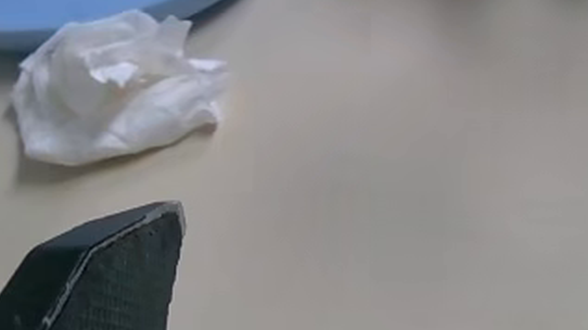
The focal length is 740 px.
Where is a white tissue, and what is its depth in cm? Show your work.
Pixel: (108, 88)
Edge pixels: (13, 108), (219, 61)
Size in the image = sqrt((219 - 13)^2 + (108 - 61)^2) = 211 px
Physical size ≈ 7.5 cm
Depth = focal length * physical size / size in the image = 740 * 7.5 / 211 = 26.3 cm
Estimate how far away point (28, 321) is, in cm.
6.5
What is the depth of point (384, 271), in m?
0.22
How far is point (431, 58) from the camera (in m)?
0.28
